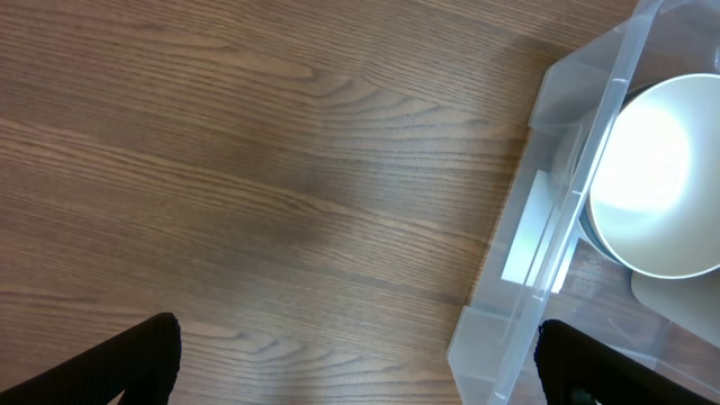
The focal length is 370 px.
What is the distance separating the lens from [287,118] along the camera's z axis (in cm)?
36.5

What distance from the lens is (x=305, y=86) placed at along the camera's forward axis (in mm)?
362

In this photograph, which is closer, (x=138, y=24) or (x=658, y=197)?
(x=138, y=24)

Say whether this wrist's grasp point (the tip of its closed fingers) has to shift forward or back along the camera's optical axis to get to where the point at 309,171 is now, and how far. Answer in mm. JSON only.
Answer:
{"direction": "forward", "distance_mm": 278}

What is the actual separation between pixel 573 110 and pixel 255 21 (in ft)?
1.01

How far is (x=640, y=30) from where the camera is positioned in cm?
24.3

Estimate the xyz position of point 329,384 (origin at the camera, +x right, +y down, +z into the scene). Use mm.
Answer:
(-37, 202, 408)

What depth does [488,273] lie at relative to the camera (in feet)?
1.31

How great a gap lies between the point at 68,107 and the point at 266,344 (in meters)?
0.31

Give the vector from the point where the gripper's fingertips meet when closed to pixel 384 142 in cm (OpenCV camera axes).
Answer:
(2.3, -9.7, 27.9)

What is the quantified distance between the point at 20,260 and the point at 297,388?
12.39 inches

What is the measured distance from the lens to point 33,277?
0.37 meters

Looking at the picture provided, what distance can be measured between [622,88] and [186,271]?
41.3cm

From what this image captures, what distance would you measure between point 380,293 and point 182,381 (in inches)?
9.37

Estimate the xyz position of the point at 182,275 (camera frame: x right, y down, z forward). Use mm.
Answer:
(-187, 74, 380)

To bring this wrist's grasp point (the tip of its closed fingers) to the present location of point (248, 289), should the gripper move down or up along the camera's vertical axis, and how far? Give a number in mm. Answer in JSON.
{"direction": "down", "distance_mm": 57}

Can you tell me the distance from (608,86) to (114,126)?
426 millimetres

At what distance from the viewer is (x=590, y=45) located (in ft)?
1.06

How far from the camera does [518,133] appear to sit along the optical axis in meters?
0.38

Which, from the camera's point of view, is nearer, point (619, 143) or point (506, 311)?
point (619, 143)

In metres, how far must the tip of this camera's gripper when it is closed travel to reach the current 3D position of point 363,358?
0.34

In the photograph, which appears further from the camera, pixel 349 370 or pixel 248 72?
pixel 349 370

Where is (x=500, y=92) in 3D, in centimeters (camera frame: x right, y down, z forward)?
(14.2, -11.5, 37.6)

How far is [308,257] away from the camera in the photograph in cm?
38.6

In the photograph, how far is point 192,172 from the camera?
36.6cm
